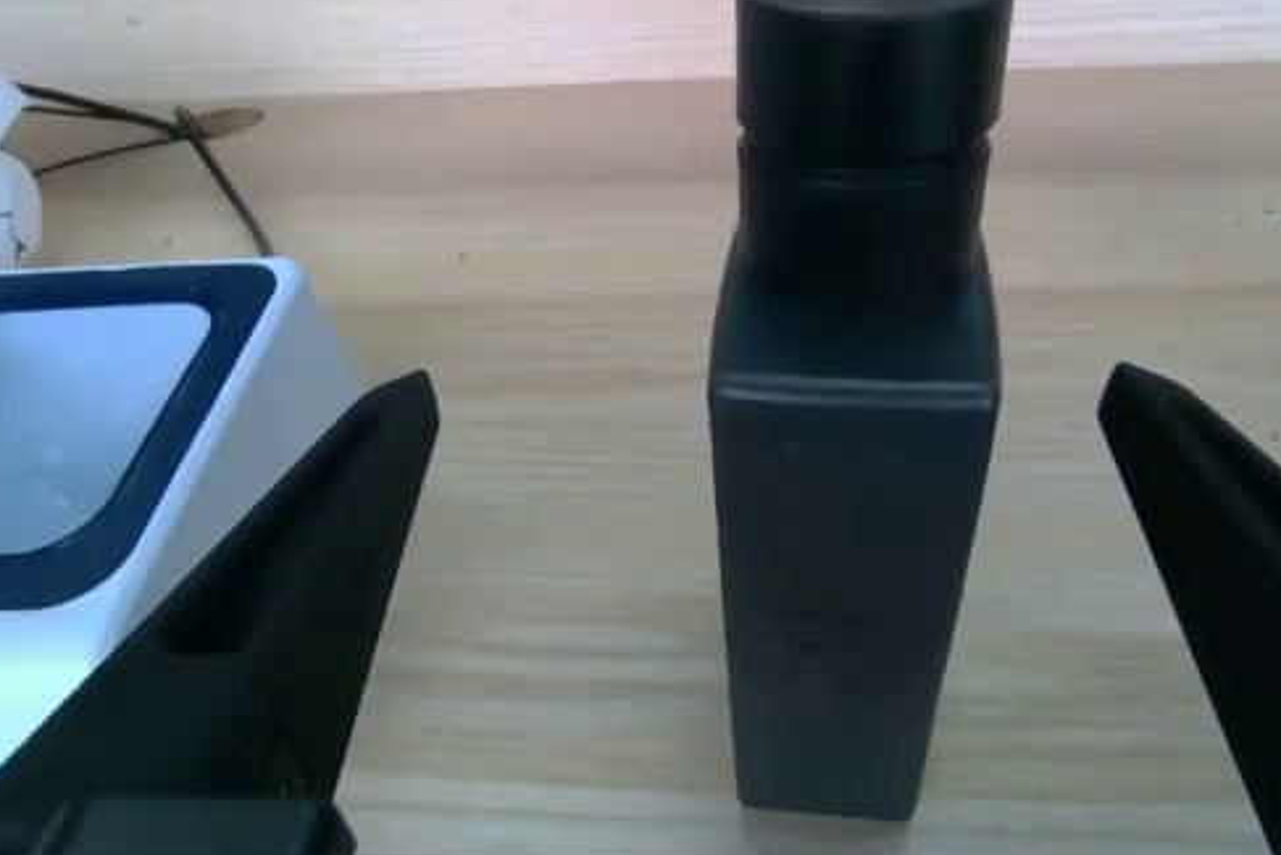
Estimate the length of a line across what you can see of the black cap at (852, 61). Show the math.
Actual span ~ 2.7 cm
Endpoints: (737, 61), (1003, 61)
Apparent span = 1003 - 737 = 266 px
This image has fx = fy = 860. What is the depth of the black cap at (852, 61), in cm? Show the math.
Depth = focal length * actual span / apparent span = 860 * 2.7 / 266 = 8.7 cm
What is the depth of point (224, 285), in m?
0.198
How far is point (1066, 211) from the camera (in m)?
0.336
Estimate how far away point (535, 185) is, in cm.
39.1
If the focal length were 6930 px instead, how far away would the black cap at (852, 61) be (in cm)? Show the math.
Depth = focal length * actual span / apparent span = 6930 * 2.7 / 266 = 70.3 cm
